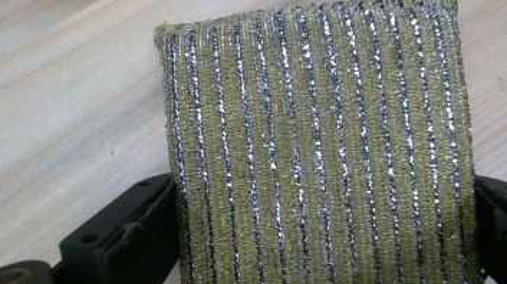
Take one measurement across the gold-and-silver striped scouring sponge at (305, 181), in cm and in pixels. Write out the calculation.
Physical span ≈ 7.8 cm
Opposite edges: (179, 193), (471, 167)
Span in pixels = sqrt((471 - 179)^2 + (193 - 167)^2) = 293 px
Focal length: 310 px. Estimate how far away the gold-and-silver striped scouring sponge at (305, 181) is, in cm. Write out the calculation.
Depth = focal length * physical span / span in pixels = 310 * 7.8 / 293 = 8.3 cm
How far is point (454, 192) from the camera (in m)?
0.082
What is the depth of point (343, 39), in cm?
8.5
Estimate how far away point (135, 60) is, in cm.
10.4
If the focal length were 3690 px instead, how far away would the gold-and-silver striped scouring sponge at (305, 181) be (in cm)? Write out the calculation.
Depth = focal length * physical span / span in pixels = 3690 * 7.8 / 293 = 98.2 cm
